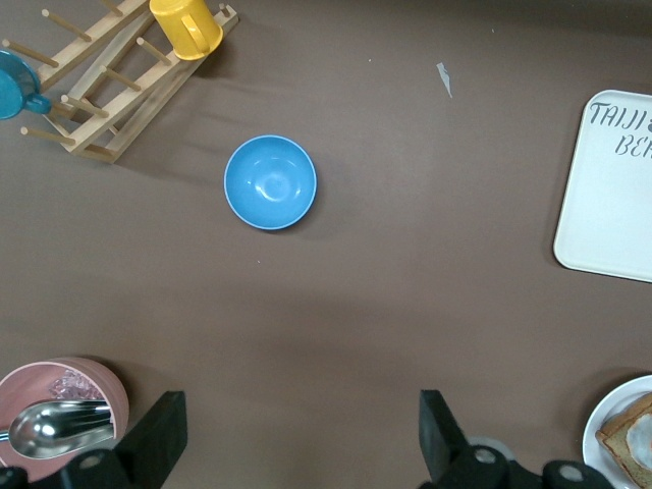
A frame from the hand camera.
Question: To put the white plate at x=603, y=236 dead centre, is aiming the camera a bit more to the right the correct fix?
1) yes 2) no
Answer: 1

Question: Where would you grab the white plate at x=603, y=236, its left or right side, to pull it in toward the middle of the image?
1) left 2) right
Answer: 1

